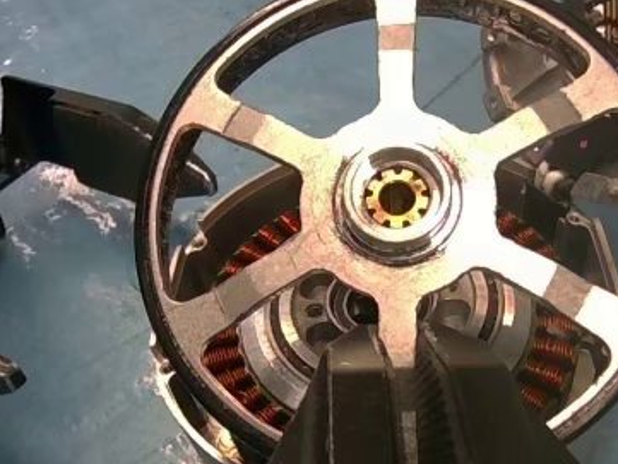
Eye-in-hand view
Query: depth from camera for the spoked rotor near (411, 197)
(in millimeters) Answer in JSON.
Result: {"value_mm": 99}
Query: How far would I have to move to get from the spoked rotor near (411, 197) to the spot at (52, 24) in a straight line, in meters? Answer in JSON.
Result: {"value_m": 0.295}
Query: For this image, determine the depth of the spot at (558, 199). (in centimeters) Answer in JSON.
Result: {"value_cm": 14.7}
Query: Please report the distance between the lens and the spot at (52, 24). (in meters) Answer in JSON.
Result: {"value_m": 0.339}
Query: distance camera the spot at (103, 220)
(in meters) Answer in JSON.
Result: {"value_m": 0.224}
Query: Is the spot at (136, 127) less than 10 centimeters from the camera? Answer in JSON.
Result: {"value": false}
